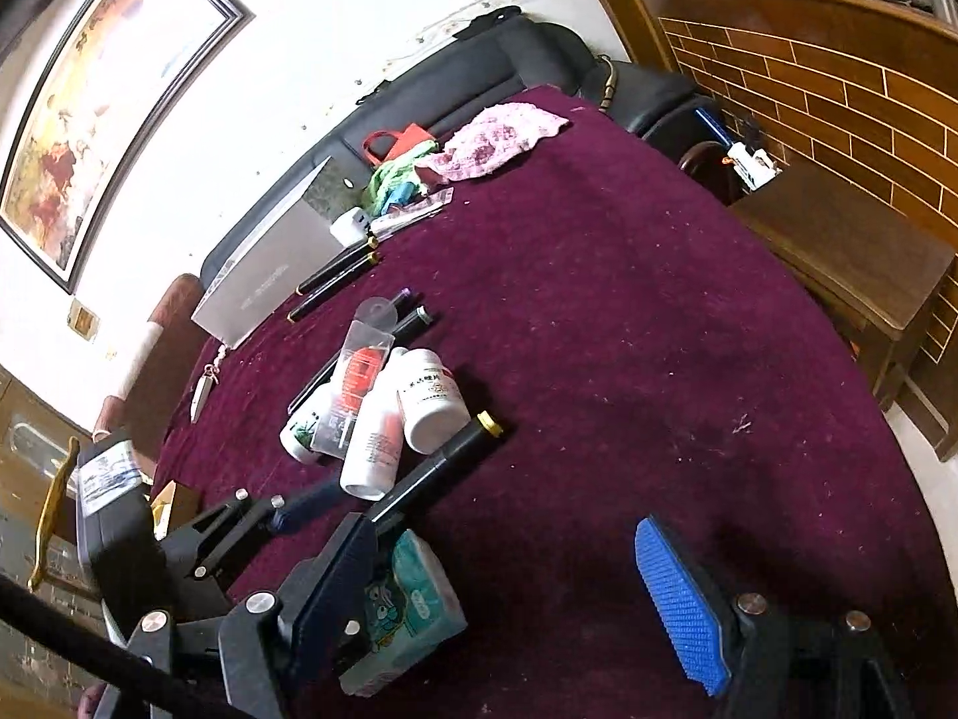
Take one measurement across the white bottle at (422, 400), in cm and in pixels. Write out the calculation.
Physical span ≈ 3.1 cm
Endpoints: (402, 410), (456, 386)
Span in pixels = √((456 - 402)² + (410 - 386)²) = 59 px
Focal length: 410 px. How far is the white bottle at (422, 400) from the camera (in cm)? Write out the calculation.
Distance = focal length × physical span / span in pixels = 410 × 3.1 / 59 = 21.5 cm
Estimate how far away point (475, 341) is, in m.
0.249
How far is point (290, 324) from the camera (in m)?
0.459
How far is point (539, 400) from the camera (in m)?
0.200
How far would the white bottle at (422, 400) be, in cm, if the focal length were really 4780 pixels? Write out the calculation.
Distance = focal length × physical span / span in pixels = 4780 × 3.1 / 59 = 251.2 cm
